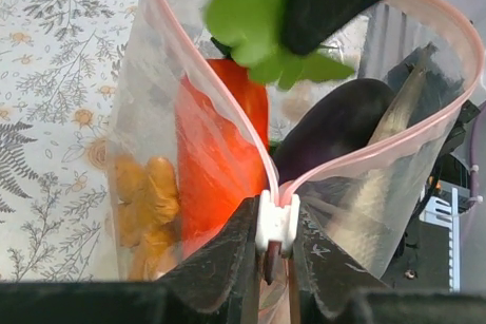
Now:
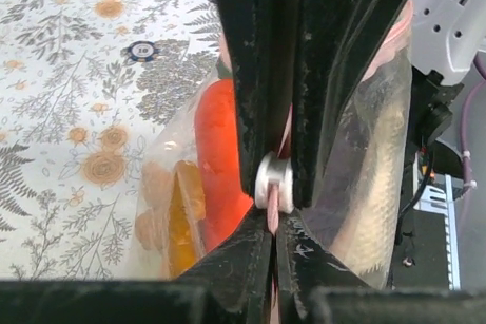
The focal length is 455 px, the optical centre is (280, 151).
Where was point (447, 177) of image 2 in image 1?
[454, 191]
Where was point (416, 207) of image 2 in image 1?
[422, 218]
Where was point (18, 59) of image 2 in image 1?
[25, 32]
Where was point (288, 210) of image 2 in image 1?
moved
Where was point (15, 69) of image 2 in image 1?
[21, 42]
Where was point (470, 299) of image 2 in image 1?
on the gripper
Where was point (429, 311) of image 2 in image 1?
on the gripper
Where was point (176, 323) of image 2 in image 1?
on the gripper
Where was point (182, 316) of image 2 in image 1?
on the gripper
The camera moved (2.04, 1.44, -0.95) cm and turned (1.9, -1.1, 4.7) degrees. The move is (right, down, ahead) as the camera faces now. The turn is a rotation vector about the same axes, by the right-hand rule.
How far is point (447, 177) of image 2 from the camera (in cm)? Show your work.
In image 1: (454, 191)
Lens distortion: small
Corrected for the turn = (454, 191) rotated by (-1.9, 1.1, -4.7) degrees = (468, 192)
Parallax in x = 468 − 447 = 21 px
Pixels from centre = 468 − 280 = 188 px
Depth = (focal length × move right − pixels from centre × move ahead) ÷ parallax = (455 × 2.04 − 188 × (-0.95)) ÷ 21 = (928.2 − (-178.6)) ÷ 21 = 1106.8 ÷ 21 = 52.7 cm
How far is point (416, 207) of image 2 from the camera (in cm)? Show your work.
In image 1: (422, 218)
Lens distortion: small
Corrected for the turn = (422, 218) rotated by (-1.9, 1.1, -4.7) degrees = (438, 222)
Parallax in x = 438 − 416 = 22 px
Pixels from centre = 438 − 280 = 158 px
Depth = (focal length × move right − pixels from centre × move ahead) ÷ parallax = (455 × 2.04 − 158 × (-0.95)) ÷ 22 = (928.2 − (-150.1)) ÷ 22 = 1078.3 ÷ 22 = 49.0 cm
